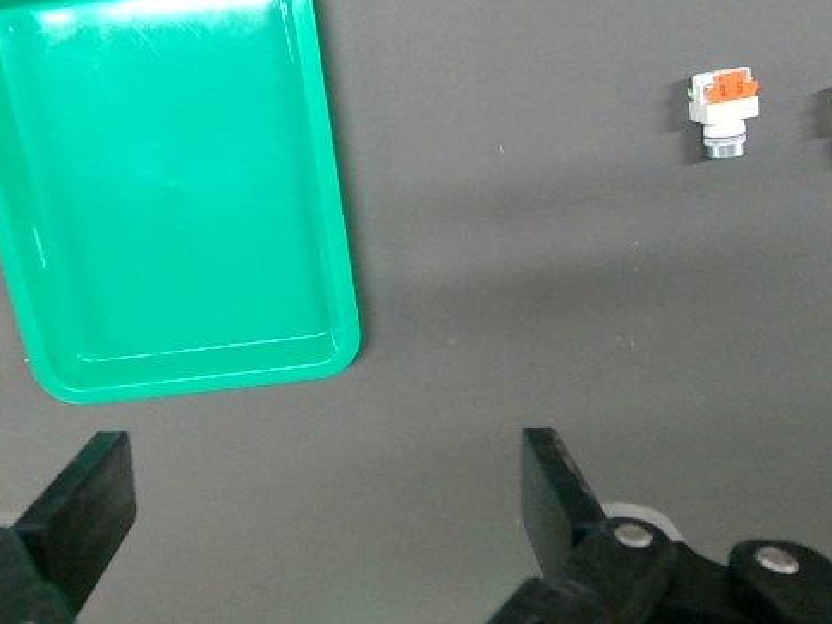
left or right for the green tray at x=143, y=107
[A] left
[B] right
A
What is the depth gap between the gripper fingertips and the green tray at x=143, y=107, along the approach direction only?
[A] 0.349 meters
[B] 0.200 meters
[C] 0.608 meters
A
